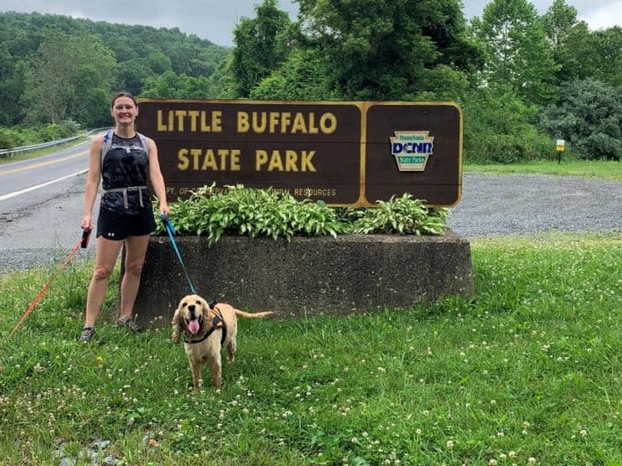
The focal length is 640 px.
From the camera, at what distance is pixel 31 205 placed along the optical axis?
14.7 metres

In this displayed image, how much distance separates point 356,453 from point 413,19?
26.2m

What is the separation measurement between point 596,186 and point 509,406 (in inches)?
648

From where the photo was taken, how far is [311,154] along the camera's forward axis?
21.0 ft

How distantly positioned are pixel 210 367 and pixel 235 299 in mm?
1414

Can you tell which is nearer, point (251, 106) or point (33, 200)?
point (251, 106)

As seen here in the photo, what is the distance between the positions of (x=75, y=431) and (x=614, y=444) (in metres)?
2.99

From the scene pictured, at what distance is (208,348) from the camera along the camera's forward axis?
4148 mm

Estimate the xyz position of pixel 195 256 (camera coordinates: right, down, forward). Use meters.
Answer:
(-1.04, 0.21, 5.70)

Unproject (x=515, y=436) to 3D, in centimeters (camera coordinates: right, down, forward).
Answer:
(110, 110, 349)

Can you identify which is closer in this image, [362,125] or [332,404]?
[332,404]

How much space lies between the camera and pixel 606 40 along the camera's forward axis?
49.2 meters

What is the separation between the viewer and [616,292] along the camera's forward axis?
5932 millimetres

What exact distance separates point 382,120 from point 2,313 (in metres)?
4.03

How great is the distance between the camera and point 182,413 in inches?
154

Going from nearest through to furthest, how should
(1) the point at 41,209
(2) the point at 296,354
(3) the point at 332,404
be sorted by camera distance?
(3) the point at 332,404
(2) the point at 296,354
(1) the point at 41,209

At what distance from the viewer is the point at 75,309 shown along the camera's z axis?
18.9 feet

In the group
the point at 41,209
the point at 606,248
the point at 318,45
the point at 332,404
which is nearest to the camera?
the point at 332,404

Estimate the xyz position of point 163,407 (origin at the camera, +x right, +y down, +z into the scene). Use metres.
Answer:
(-0.93, 1.10, 4.01)

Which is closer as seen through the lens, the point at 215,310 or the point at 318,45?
the point at 215,310

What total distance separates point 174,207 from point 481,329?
2.97 m

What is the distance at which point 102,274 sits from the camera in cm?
513

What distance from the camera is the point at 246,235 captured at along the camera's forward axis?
18.9 ft
